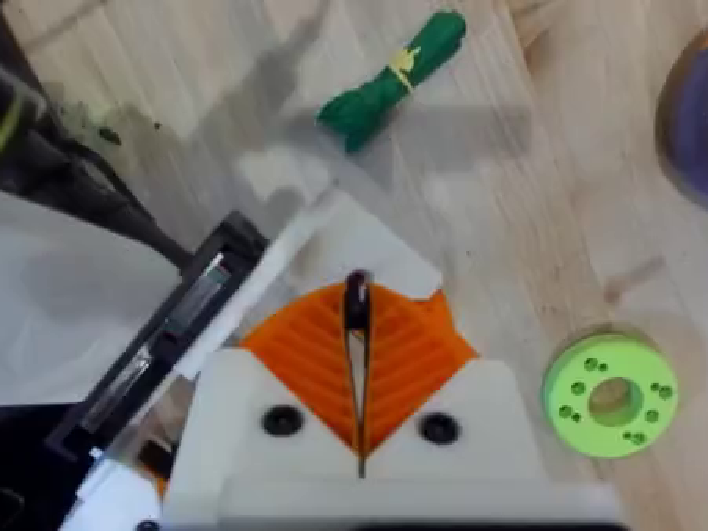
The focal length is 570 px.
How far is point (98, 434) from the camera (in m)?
0.208
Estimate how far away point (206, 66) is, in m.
0.361
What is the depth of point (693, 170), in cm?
33.2
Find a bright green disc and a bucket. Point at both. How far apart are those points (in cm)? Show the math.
Bright green disc: at (609, 431), depth: about 40.1 cm
Bucket: at (707, 95), depth: about 30.7 cm
Difference in the image plane: about 20.6 cm
Depth difference = 40.1 - 30.7 = 9.4 cm
Straight-line distance = sqrt(difference in the image plane^2 + depth difference^2) = sqrt(20.6^2 + 9.4^2) = 22.6 cm
